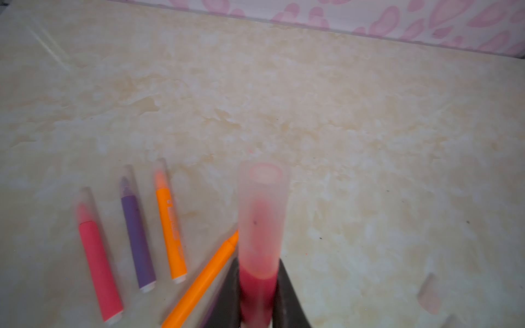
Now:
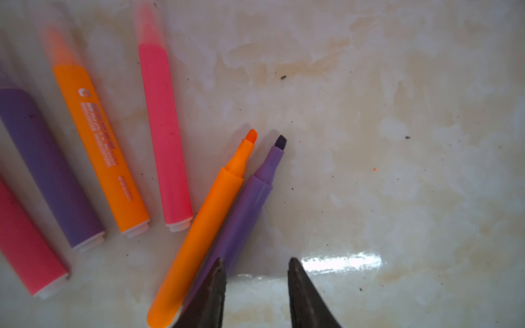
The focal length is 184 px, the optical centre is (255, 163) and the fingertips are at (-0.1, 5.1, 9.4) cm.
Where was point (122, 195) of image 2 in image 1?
[177, 256]
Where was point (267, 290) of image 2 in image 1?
out of view
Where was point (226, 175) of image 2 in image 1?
[228, 245]
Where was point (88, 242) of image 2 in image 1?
[149, 286]
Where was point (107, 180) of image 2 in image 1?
[172, 246]
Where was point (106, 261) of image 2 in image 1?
[150, 303]
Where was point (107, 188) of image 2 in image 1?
[170, 252]
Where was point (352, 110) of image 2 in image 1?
[294, 222]
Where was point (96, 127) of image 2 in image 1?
[172, 219]
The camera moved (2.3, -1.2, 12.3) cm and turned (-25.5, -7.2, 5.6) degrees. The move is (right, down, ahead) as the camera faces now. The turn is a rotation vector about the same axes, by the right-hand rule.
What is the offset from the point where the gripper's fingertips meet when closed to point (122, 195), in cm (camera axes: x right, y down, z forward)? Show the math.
Same point in image 1: (177, 256)
Lens distortion: small
Without the rotation = (177, 256) rotated by (25.5, 7.2, -5.6) degrees = (214, 170)
Parallax in x = 214 - 122 = 92 px
Pixels from centre = 214 - 255 = -41 px
Depth = (focal length · move right - pixels from centre · move ahead) / parallax = (184 · 2.3 - (-41) · 12.3) / 92 = (423.2 - (-504.3)) / 92 = 927.5 / 92 = 10.1 cm
Right of the camera ≈ -7.3 cm
Down from the camera ≈ 1.6 cm
From the fingertips = (right, down, depth) - fingertips = (-7.3, 1.6, 10.1) - (-0.1, 5.1, 9.4) = (-7.2, -3.5, 0.7) cm
Would closing now pinch that exact spot? no
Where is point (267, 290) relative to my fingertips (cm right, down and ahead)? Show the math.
Same point in image 1: out of view, so can't triangulate
Depth by eye ≈ 11.6 cm
Right of the camera ≈ 0.8 cm
Down from the camera ≈ 7.5 cm
From the fingertips = (right, down, depth) - fingertips = (0.8, 7.5, 11.6) - (-0.1, 5.1, 9.4) = (0.9, 2.4, 2.2) cm
Would closing now pinch that exact spot? no
